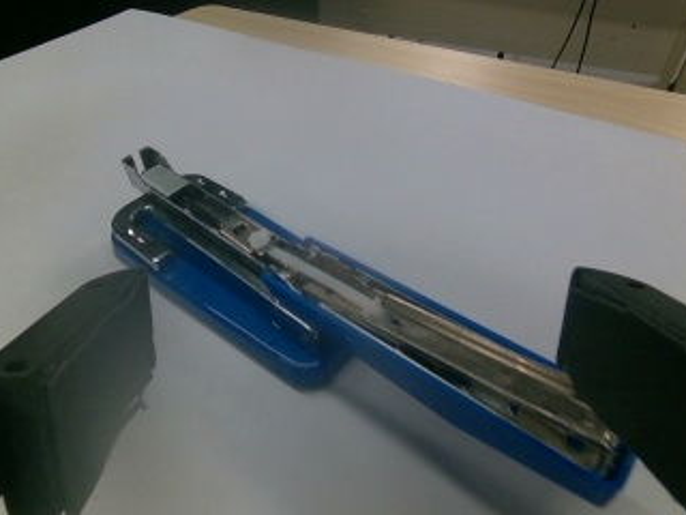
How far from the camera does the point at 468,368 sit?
12.6 centimetres

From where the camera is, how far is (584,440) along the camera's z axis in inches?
4.29

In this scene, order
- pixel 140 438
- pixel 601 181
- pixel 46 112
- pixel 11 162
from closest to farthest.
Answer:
pixel 140 438, pixel 601 181, pixel 11 162, pixel 46 112

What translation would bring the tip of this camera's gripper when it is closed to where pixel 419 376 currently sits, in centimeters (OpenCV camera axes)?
(2.0, 2.7, 1.9)

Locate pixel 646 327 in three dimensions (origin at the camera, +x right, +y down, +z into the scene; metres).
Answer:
(0.046, 0.011, 0.074)

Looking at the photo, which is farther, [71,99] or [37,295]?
[71,99]

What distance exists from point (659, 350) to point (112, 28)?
53.7 cm

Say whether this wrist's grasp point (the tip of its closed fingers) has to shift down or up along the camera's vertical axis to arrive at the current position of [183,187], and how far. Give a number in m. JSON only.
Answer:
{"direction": "up", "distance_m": 0.036}

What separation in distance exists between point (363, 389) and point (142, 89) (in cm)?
30.5

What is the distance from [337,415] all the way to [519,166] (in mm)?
165

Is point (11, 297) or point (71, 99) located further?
point (71, 99)

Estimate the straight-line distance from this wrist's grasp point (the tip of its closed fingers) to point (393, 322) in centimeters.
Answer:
3.4

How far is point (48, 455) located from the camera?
58 mm

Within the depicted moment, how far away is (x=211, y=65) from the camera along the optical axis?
1.217ft

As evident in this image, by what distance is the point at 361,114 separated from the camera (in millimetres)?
296

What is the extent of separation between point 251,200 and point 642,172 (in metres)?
0.195

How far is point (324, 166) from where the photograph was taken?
259 millimetres

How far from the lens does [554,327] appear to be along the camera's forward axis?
17.6cm

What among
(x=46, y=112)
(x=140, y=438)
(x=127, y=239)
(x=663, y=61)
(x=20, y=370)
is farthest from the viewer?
(x=663, y=61)

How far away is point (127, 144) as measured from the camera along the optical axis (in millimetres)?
290

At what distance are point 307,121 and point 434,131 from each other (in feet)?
0.259

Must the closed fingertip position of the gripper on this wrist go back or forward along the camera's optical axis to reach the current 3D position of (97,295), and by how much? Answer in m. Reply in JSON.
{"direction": "back", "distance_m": 0.034}

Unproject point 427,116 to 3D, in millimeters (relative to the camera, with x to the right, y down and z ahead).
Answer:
(51, -86, 289)

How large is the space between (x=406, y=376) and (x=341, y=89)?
0.242 metres

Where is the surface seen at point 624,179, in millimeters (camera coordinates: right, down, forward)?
(137, -38, 235)

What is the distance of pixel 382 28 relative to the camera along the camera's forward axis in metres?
1.463

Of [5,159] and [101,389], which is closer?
[101,389]
